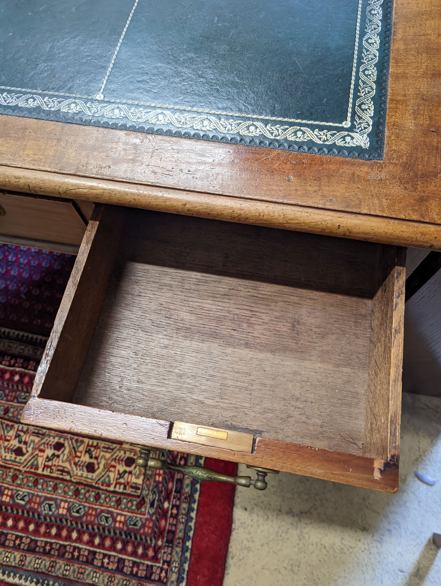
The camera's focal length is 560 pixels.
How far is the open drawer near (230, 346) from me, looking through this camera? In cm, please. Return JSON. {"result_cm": 50.8}
